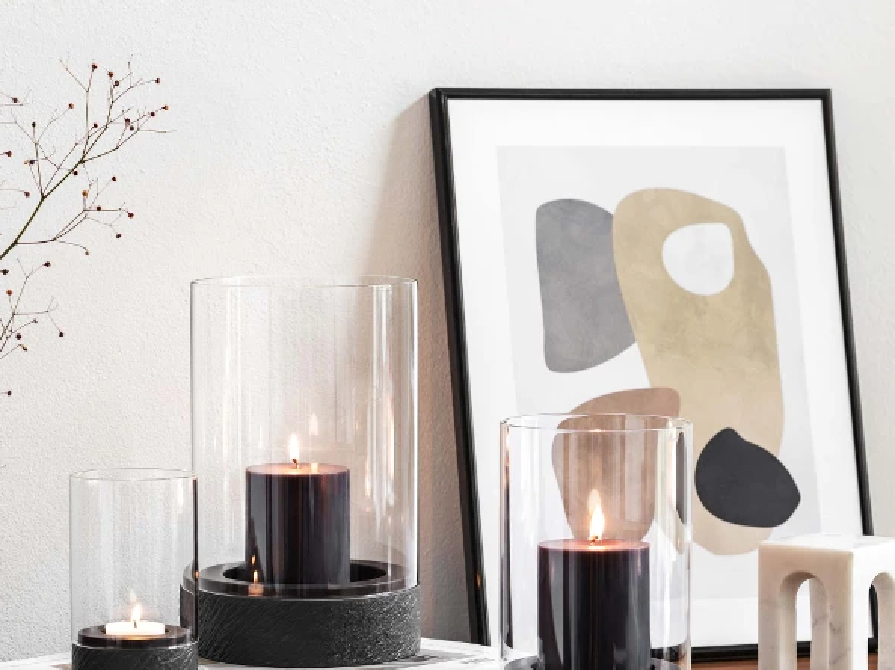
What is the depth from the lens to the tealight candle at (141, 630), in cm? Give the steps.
Opposite edges: (77, 634), (192, 634)
True size across the view ≈ 7.5 cm
Apparent size = 192 − 77 = 115 px
Focal length ≈ 3010 px
Depth = focal length × true size ÷ apparent size = 3010 × 7.5 ÷ 115 = 196.3 cm
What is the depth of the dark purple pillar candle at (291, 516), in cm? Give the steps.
Opposite edges: (297, 461), (297, 586)
True size across the view ≈ 8.5 cm
Apparent size = 586 − 461 = 125 px
Depth = focal length × true size ÷ apparent size = 3010 × 8.5 ÷ 125 = 204.7 cm
